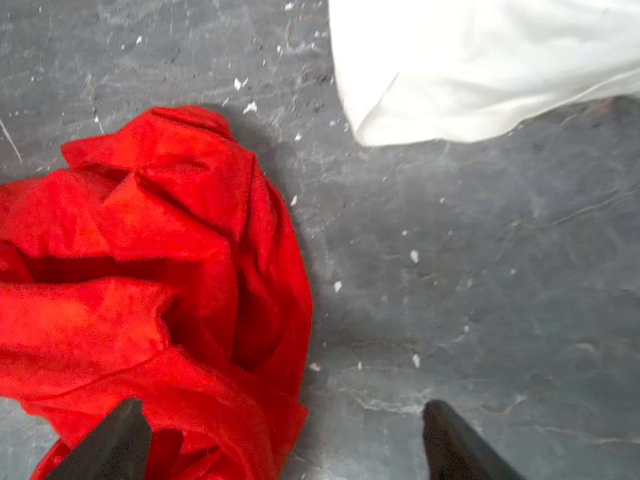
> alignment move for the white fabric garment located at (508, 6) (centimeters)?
Roughly 11.3 centimeters to the right and 9.4 centimeters up.
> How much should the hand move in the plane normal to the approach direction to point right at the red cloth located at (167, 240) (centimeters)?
The in-plane displacement from the gripper axis to the red cloth located at (167, 240) amounts to 6.8 centimeters to the left and 2.1 centimeters down.
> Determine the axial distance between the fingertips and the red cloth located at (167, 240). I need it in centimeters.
That'd be 12.0 centimeters.
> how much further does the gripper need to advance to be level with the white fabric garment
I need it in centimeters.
The white fabric garment: 13.6 centimeters.
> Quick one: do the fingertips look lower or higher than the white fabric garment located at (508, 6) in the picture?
The fingertips are lower in the picture.
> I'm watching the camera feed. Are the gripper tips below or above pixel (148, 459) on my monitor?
In the picture, the gripper tips are above pixel (148, 459).
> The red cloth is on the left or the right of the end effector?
Left, no doubt.
